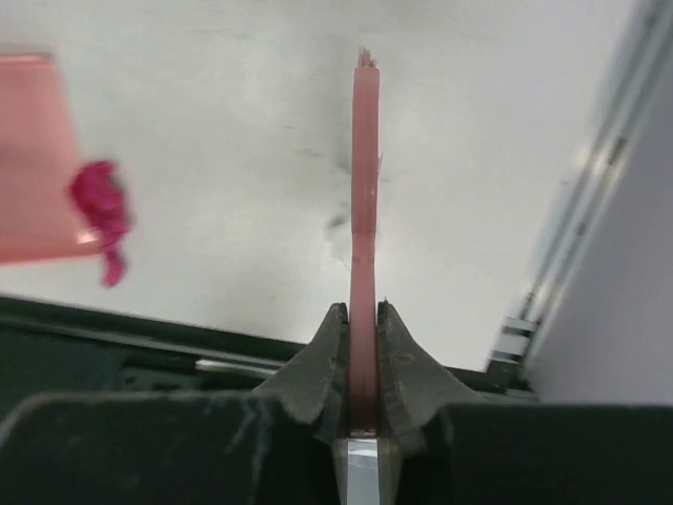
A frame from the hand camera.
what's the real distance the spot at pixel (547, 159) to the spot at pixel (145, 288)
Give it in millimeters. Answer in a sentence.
As the crow flies, the spot at pixel (547, 159) to the spot at pixel (145, 288) is 343 mm.
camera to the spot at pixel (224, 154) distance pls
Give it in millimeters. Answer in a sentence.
The spot at pixel (224, 154) lies at roughly 344 mm from the camera.
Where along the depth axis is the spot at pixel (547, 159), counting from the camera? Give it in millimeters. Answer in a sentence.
Along the camera's viewing axis, the spot at pixel (547, 159) is 347 mm out.
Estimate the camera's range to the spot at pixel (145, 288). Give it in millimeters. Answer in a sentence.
The photo places the spot at pixel (145, 288) at a depth of 388 mm.
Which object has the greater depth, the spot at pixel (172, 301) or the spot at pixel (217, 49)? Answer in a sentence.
Of the spot at pixel (172, 301) and the spot at pixel (217, 49), the more distant from the viewpoint is the spot at pixel (172, 301).
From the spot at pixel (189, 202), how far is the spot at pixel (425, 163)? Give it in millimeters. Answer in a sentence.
distance from the spot at pixel (189, 202) to the spot at pixel (425, 163) is roughly 184 mm
